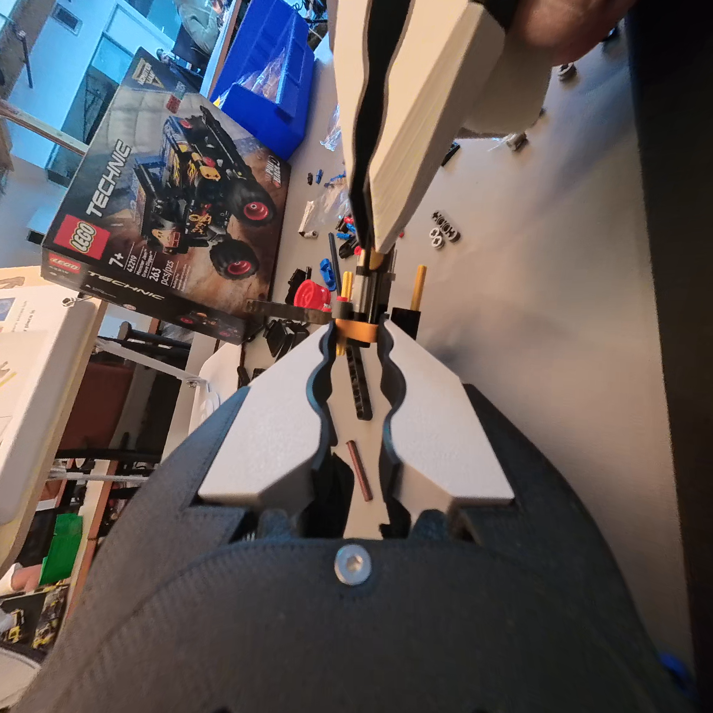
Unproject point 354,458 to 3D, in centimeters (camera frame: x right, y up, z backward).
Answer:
(-0.1, -6.7, -19.8)

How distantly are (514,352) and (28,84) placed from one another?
7.889m

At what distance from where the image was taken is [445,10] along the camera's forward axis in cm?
7.1

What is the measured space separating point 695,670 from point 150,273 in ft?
1.281

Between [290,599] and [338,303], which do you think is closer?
[290,599]

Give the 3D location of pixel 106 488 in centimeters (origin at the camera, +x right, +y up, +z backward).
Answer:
(-110.4, -58.2, -132.2)

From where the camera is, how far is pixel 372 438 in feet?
0.647

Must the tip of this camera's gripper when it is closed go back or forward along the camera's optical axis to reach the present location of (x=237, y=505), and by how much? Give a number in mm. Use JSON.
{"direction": "back", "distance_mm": 89}

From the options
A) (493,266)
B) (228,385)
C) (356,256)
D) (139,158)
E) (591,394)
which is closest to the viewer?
(591,394)

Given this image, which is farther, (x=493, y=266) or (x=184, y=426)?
(x=184, y=426)

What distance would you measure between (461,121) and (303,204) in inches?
12.96

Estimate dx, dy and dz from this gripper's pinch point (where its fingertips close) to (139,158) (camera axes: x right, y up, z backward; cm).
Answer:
(-21.5, 18.0, -14.4)

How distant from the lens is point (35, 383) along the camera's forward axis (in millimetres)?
272

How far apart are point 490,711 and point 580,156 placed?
0.200 meters

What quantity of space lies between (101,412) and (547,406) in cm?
150.0

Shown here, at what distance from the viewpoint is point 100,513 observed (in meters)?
1.300

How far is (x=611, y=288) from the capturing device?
12.3cm

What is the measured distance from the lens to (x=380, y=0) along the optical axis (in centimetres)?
9.0

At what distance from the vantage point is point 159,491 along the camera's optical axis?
0.064 metres

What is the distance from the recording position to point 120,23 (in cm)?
487.9

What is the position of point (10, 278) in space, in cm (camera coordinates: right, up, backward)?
(-41.0, 9.2, -35.5)

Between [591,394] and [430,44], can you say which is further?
[591,394]

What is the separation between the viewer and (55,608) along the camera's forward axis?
128.0cm

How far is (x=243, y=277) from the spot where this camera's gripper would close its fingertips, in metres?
0.250

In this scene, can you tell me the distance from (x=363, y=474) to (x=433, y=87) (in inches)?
7.30

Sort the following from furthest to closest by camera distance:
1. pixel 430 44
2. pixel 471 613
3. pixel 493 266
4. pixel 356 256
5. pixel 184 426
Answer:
pixel 184 426 > pixel 356 256 > pixel 493 266 > pixel 430 44 > pixel 471 613

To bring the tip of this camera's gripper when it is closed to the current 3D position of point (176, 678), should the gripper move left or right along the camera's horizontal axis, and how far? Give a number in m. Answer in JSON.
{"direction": "left", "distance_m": 0.023}
